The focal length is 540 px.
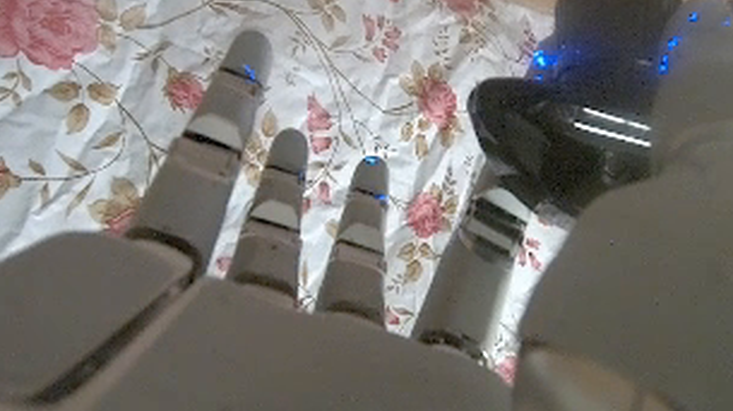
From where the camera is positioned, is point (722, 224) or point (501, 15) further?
point (501, 15)

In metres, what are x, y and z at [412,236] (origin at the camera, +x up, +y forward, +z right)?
(-0.032, 0.596, 0.054)

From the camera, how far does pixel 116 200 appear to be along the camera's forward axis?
480 mm

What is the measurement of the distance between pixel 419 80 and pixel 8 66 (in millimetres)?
388

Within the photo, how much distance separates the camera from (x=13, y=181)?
439 mm

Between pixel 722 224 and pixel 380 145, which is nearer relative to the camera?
pixel 722 224

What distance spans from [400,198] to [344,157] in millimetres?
77

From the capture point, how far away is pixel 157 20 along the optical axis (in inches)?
20.13

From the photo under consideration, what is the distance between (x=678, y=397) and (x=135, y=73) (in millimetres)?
523

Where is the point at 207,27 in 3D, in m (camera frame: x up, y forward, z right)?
(0.158, 0.529, -0.148)

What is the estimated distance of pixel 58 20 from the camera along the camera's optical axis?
46.5 centimetres

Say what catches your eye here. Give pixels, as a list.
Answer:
- black cap (604, 99)

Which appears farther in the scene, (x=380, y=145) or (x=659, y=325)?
(x=380, y=145)

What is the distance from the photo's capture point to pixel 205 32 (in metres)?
0.527

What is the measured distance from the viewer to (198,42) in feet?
1.715

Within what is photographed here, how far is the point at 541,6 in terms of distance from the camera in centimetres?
78.1

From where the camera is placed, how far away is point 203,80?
517mm

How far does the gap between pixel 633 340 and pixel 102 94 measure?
50.8cm
